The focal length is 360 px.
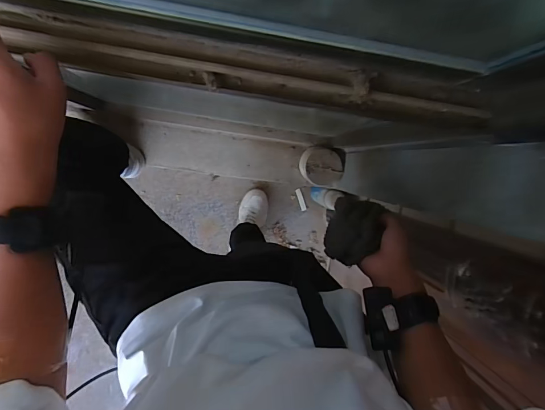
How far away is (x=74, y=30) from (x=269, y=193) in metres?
1.004

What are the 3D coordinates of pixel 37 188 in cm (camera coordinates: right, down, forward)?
(-19.8, -1.4, 30.4)

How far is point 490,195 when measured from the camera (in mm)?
434

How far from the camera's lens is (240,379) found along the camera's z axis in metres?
0.319

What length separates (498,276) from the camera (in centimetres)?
50.3

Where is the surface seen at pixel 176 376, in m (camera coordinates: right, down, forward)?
(-0.083, 0.148, 0.313)

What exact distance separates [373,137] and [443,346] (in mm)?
527

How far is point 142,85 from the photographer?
923mm

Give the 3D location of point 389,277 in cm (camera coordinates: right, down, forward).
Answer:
(15.3, 9.5, 47.4)

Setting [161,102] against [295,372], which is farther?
[161,102]

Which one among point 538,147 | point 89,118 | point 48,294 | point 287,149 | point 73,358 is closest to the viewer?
point 48,294

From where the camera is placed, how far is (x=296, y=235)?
1.403 metres

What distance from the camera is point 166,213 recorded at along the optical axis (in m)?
1.313

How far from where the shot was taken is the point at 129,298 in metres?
0.456

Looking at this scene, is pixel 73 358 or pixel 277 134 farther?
pixel 277 134

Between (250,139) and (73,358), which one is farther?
(250,139)

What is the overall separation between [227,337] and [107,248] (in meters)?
0.213

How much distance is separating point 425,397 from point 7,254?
16.85 inches

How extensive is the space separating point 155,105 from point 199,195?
42.9 cm

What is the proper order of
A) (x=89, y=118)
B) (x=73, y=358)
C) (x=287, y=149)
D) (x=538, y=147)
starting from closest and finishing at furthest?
1. (x=538, y=147)
2. (x=73, y=358)
3. (x=89, y=118)
4. (x=287, y=149)

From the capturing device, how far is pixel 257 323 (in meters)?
0.419

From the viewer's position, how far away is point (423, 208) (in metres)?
0.578

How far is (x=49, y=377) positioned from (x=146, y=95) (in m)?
0.782
